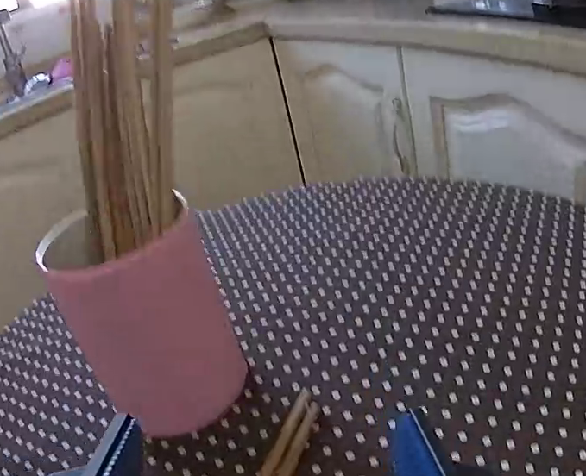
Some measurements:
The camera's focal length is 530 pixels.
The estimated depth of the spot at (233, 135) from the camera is 1.07 m.
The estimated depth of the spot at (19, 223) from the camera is 0.90 m.
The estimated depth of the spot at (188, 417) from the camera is 0.25 m.
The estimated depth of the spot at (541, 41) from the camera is 0.51 m.
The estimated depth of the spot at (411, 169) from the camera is 0.84 m.
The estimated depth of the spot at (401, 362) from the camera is 0.27 m.
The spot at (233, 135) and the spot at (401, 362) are 0.86 m apart.
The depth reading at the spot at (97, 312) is 0.22 m.
